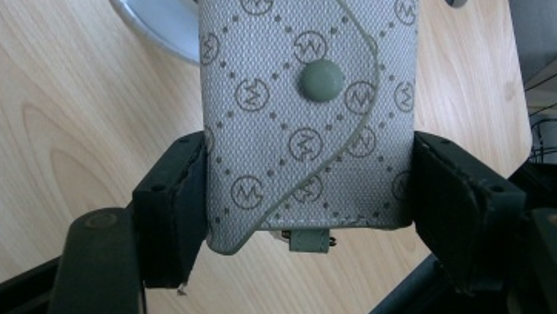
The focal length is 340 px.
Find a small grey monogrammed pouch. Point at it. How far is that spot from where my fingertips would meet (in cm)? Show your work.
Where the fingertips would meet: at (307, 151), depth ≈ 11.2 cm
Small grey monogrammed pouch: at (310, 93), depth ≈ 7.9 cm
Ahead = object depth − fingertip depth = 7.9 − 11.2 = -3.3 cm
Right of the fingertips ≈ -0.2 cm
Down from the fingertips ≈ -1.6 cm
Straight-line distance = √(ahead² + right² + down²) = √((-3.3)² + (-0.2)² + (-1.6)²) = 3.7 cm
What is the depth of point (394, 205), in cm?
8.6
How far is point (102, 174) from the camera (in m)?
0.203
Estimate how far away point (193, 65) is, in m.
0.223
